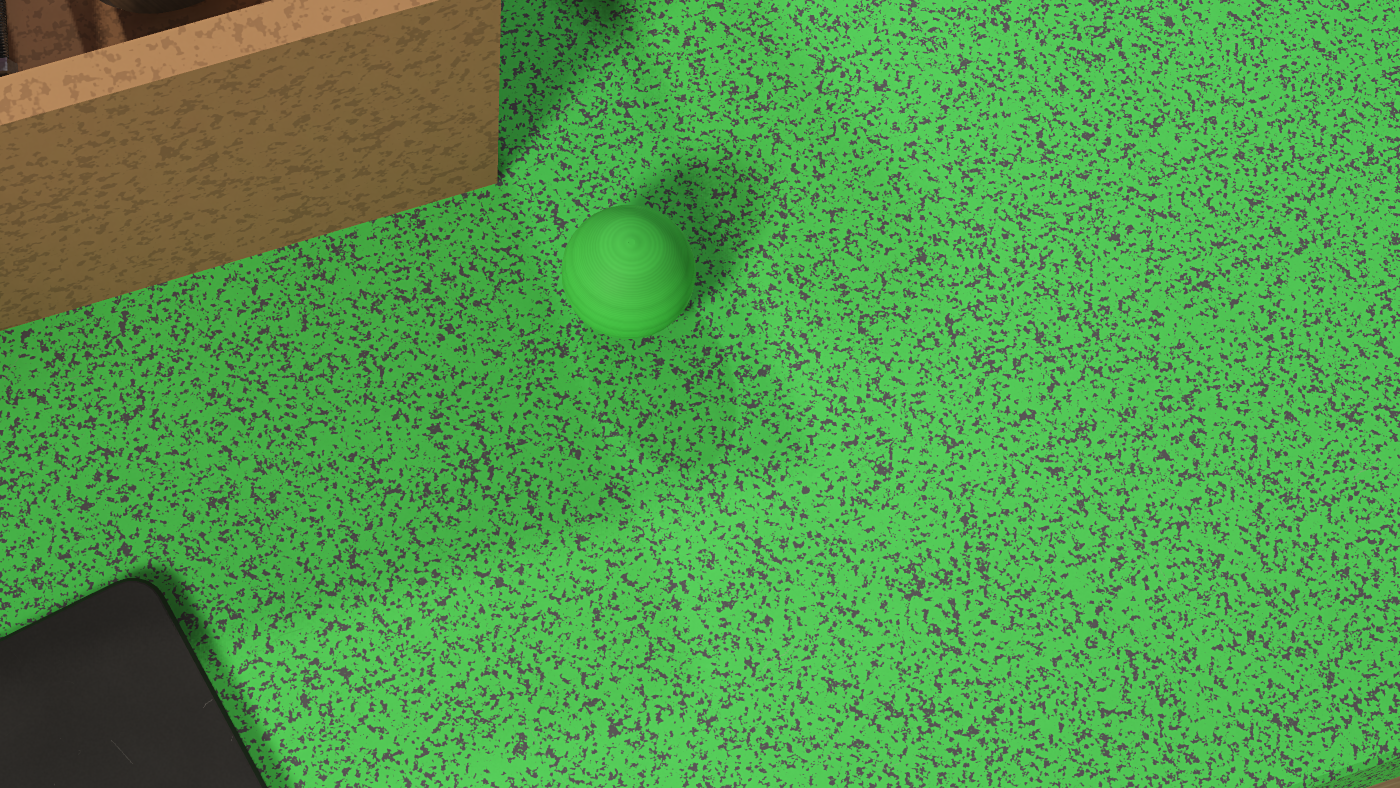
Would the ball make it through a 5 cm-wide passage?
yep

